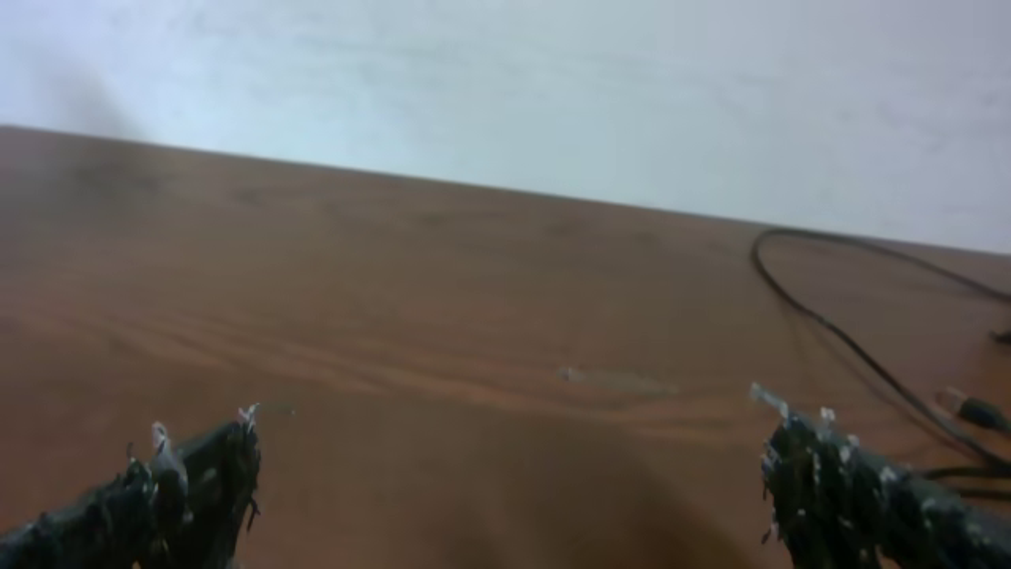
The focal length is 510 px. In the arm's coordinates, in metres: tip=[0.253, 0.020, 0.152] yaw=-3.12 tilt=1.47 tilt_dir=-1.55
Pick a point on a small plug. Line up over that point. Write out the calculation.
Small plug: at (977, 411)
Spot straight below the gripper: below the image
Offset right in the image ≈ 0.333 m
Offset up in the image ≈ 0.194 m
Image right, in the arm's axes = (cos(yaw), sin(yaw)) = (cos(-3.12), sin(-3.12)) = (-1.000, -0.022)
Image up, in the arm's axes = (-sin(yaw), cos(yaw)) = (0.022, -1.000)
Move = offset right × image right + offset up × image up = 0.333 × (-1.000, -0.022) + 0.194 × (0.022, -1.000) = (-0.329, -0.201) m
New position = tip + move = (0.253, 0.020) + (-0.329, -0.201) = (-0.076, -0.181) m
Length of the move = √((-0.329)² + (-0.201)²) = 0.386 m
Lined up to begin with (within 0.02 m)? 0.386 ≥ 0.02, so no
